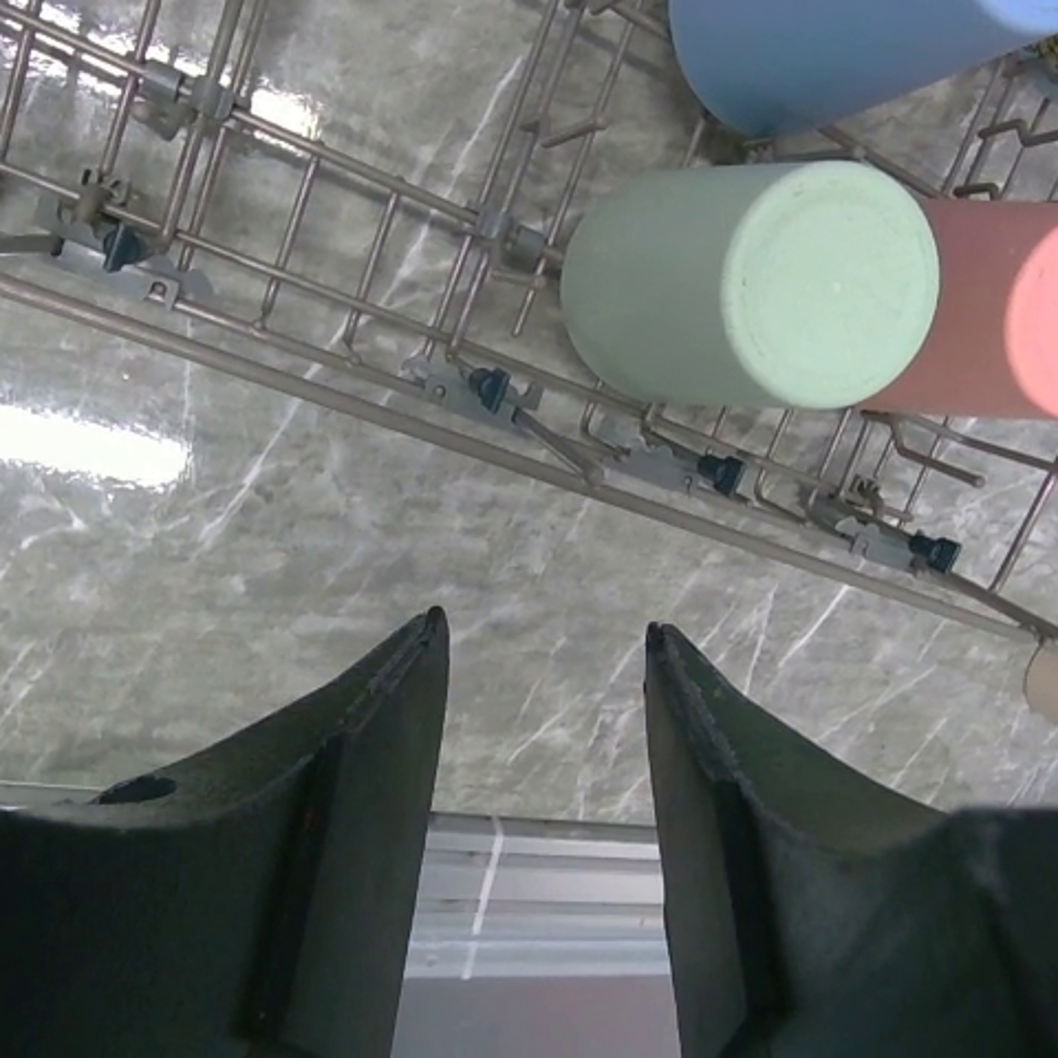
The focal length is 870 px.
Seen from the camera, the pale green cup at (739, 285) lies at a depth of 20.9 centimeters.
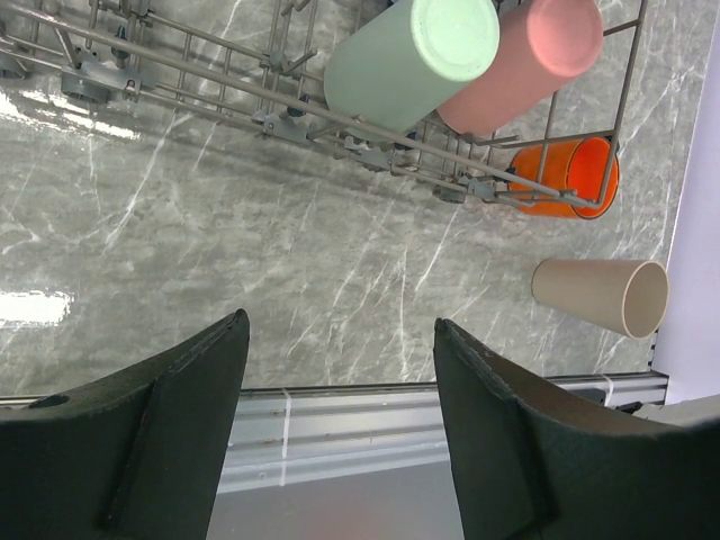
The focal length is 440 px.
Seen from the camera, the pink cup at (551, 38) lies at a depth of 29.0 centimeters.
